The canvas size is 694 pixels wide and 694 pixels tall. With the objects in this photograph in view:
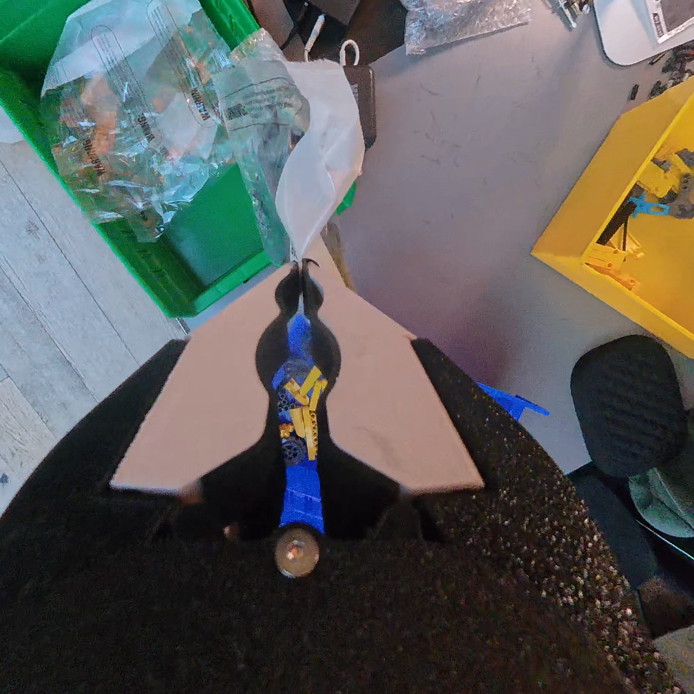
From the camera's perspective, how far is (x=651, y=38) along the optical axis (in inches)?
17.27

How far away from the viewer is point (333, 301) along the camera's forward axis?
4.38 inches

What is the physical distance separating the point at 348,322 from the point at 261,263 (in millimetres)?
311

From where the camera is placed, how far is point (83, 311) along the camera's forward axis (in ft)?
3.38

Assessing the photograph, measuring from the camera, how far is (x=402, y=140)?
1.401 feet

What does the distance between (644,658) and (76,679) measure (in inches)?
2.56

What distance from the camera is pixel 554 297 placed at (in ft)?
1.67

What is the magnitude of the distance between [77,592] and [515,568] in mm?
58

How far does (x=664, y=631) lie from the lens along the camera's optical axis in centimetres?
148.9

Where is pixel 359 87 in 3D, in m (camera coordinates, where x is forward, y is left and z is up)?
(0.351, -0.011, 0.252)

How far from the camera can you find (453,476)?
0.07 m

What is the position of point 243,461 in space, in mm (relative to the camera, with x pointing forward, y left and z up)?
(69, 19, -20)

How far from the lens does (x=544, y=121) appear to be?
0.45 metres

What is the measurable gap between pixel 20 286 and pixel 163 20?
101.7 cm

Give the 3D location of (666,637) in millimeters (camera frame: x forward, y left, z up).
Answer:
(477, -327, -296)

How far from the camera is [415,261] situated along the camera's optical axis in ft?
1.53

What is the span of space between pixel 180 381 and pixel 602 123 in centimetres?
57.0
